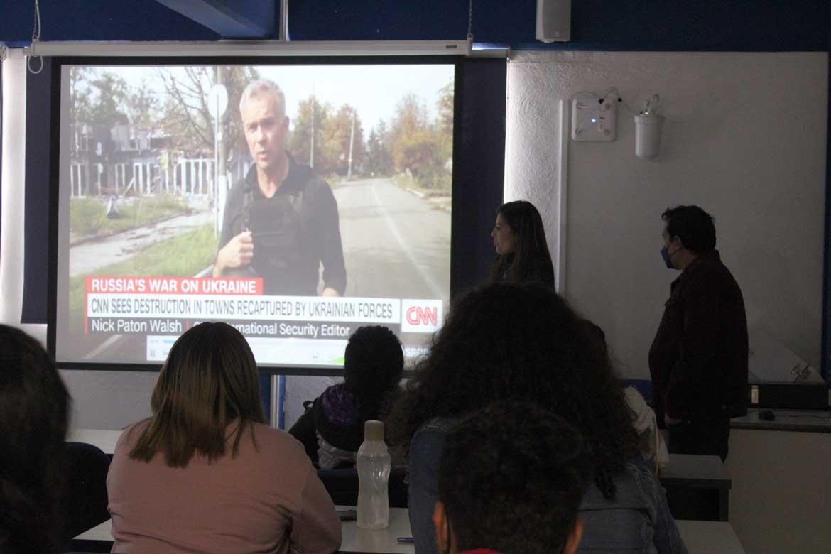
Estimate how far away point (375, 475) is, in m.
2.291
